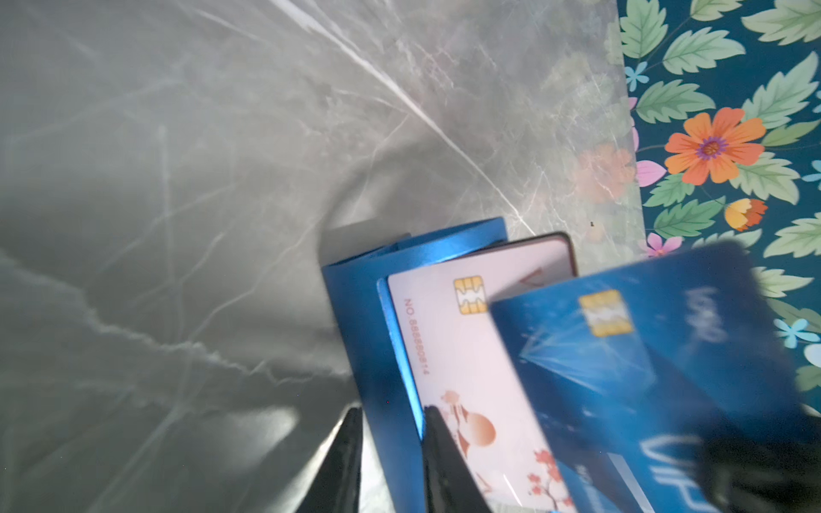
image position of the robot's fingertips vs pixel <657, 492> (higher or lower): higher
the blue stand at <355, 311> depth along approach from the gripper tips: 1.7 cm
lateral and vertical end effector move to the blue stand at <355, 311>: 1.2 cm to the left / 3.0 cm up
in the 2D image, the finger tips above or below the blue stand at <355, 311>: below
